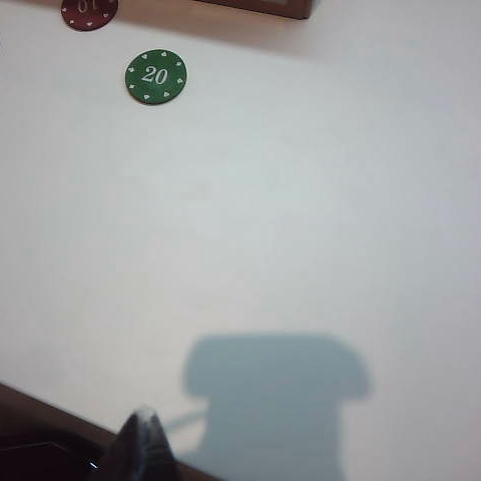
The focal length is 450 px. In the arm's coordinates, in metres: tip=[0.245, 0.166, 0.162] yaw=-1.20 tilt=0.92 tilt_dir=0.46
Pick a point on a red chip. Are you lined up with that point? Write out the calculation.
Red chip: at (85, 15)
Going straight down, the gripper lands at: (199, 415)
Offset right in the image ≈ -0.079 m
Offset up in the image ≈ 0.246 m
Image right, in the arm's axes = (cos(yaw), sin(yaw)) = (cos(-1.20), sin(-1.20)) = (0.362, -0.932)
Image up, in the arm's axes = (-sin(yaw), cos(yaw)) = (0.932, 0.362)
Move = offset right × image right + offset up × image up = -0.079 × (0.362, -0.932) + 0.246 × (0.932, 0.362) = (0.201, 0.163) m
New position = tip + move = (0.245, 0.166) + (0.201, 0.163) = (0.446, 0.329) m
Length of the move = √(0.201² + 0.163²) = 0.259 m
Lined up (within 0.02 m)? 0.259 ≥ 0.02, so no
